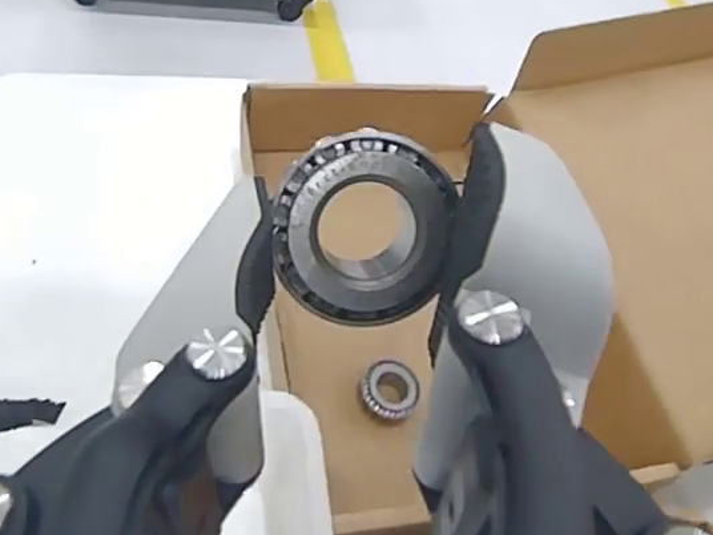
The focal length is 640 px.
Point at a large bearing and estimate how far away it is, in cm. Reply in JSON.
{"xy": [385, 286], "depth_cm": 13.0}
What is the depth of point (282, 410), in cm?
29.7
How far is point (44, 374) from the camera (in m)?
0.383
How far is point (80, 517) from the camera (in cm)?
6.6
